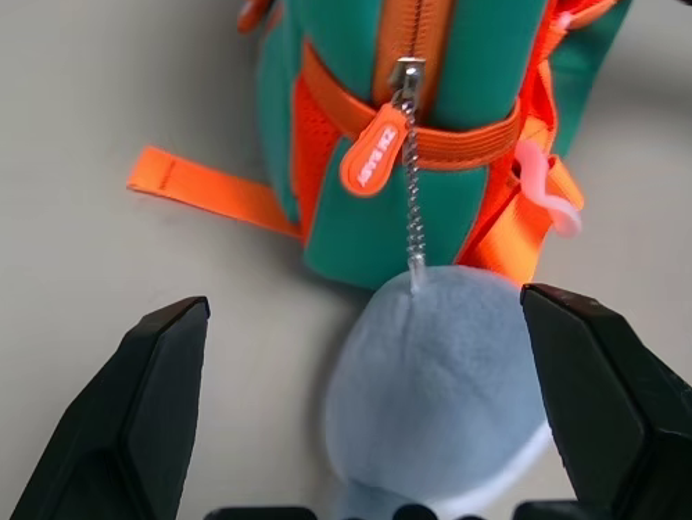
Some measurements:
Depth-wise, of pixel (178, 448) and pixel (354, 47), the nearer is pixel (178, 448).
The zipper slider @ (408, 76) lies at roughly 157 mm from the camera.
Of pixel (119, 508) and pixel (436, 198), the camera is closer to pixel (119, 508).
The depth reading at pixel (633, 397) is 79 mm.
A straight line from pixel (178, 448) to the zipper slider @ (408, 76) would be 115 mm long.
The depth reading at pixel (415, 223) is 186 mm.
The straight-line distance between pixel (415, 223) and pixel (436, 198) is 11 mm.
